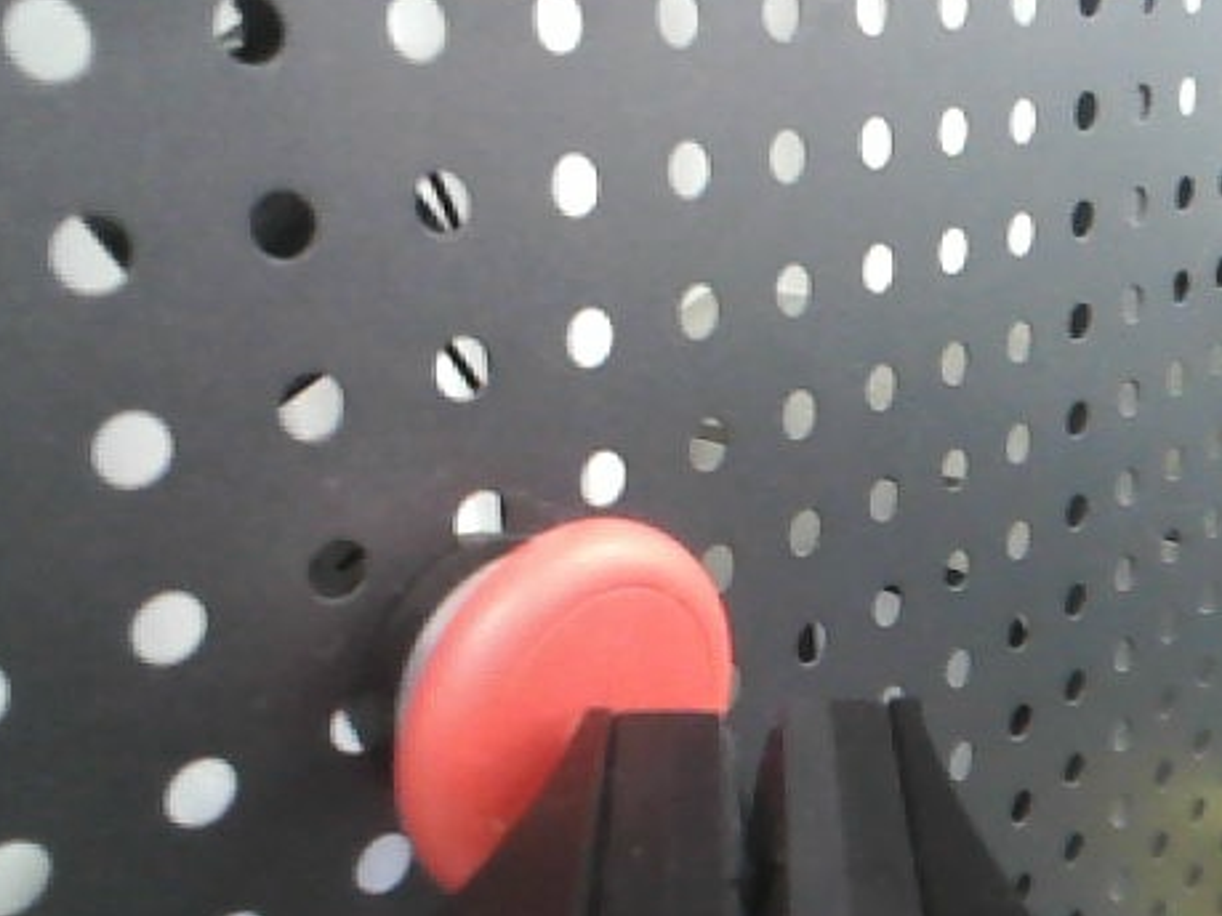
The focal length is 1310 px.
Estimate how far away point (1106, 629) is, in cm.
23.1
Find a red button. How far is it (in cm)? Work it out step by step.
Pixel: (557, 677)
Edges: (395, 779), (705, 572)
Size in pixels = √((705 - 395)² + (779 - 572)²) = 373 px
Real size ≈ 3.5 cm
Distance from the camera = focal length × real size / size in pixels = 1310 × 3.5 / 373 = 12.3 cm
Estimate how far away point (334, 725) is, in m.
0.13
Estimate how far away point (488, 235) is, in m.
0.13
